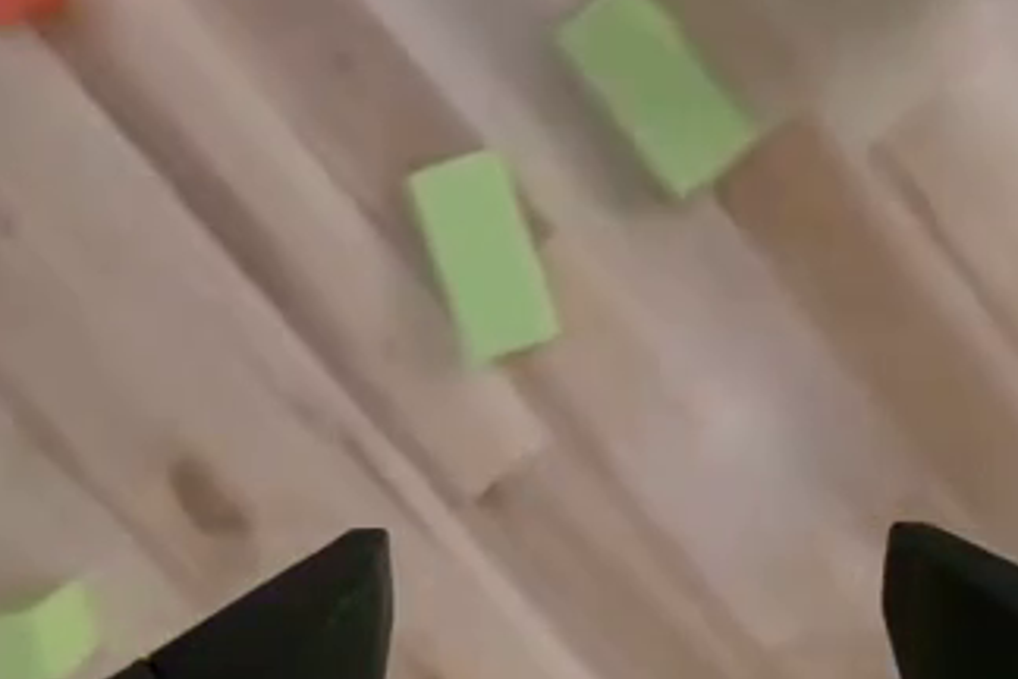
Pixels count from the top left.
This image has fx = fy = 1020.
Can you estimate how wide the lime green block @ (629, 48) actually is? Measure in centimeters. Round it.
approx. 3 cm
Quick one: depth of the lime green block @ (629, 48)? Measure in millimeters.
approx. 301 mm
